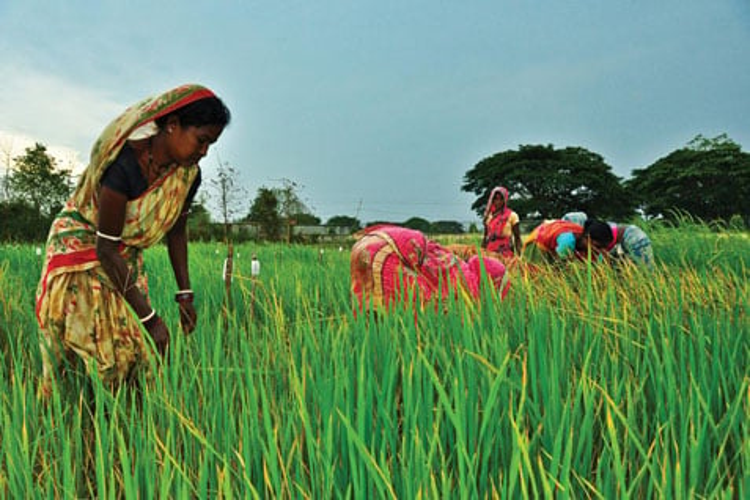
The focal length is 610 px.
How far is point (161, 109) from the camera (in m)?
3.10
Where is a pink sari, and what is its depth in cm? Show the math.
Pixel: (414, 269)
Endpoints: (351, 264), (502, 279)
Span in the image = √((502 − 351)² + (279 − 264)²) = 152 px
Physical span ≈ 113.8 cm
Distance from the camera = focal length × physical span / span in the image = 610 × 113.8 / 152 = 456.7 cm
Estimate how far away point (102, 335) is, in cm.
327.7
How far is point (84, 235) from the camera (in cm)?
320.2
